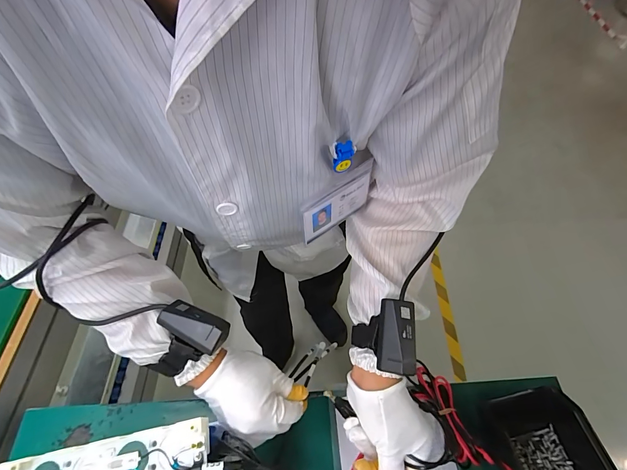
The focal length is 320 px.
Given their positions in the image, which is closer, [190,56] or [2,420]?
[190,56]

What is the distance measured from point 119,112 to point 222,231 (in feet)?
0.541

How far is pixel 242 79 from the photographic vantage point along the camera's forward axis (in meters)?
0.207

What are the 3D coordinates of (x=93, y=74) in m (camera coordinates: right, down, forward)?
(-0.134, -0.098, 0.192)

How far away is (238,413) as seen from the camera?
0.339 m

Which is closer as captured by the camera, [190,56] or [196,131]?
[190,56]

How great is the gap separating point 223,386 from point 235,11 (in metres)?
0.338

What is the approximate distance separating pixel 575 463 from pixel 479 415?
0.128 metres

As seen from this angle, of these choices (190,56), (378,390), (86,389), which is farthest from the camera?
(86,389)

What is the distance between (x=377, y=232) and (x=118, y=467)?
35.6 cm

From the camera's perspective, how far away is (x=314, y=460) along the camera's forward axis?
16.94 inches

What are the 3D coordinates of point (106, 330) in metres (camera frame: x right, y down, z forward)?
(-0.223, 0.103, 0.340)

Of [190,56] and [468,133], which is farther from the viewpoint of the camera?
[468,133]

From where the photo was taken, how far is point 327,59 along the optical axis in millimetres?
209

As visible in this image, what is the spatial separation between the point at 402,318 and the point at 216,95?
25.4cm

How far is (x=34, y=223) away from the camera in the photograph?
272 millimetres

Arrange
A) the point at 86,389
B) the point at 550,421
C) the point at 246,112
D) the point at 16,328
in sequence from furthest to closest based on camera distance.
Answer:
the point at 86,389 > the point at 16,328 > the point at 550,421 > the point at 246,112

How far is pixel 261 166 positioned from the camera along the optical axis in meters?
0.269

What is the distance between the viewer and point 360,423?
332 mm

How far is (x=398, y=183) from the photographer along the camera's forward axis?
327mm

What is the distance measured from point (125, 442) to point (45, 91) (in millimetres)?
328

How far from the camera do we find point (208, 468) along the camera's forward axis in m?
0.306

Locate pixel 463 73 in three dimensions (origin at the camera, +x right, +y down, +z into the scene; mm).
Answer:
(112, -121, 236)
